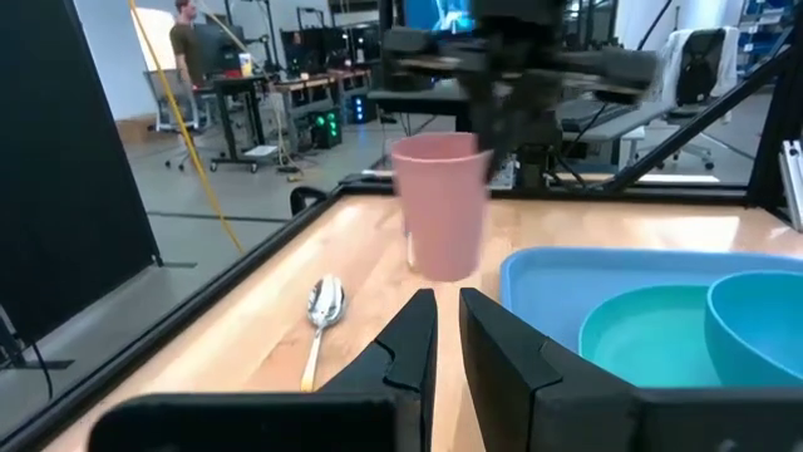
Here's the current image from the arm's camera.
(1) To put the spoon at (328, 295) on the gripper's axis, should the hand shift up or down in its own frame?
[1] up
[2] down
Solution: [2]
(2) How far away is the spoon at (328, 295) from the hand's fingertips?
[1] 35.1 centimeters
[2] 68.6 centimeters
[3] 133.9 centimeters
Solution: [1]
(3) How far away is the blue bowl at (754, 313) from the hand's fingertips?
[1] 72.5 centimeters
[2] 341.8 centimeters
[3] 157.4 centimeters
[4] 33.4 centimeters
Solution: [4]
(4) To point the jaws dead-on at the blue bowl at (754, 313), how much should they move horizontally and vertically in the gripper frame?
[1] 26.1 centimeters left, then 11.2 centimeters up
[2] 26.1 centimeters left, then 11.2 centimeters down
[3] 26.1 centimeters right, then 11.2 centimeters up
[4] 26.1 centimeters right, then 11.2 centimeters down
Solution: [4]
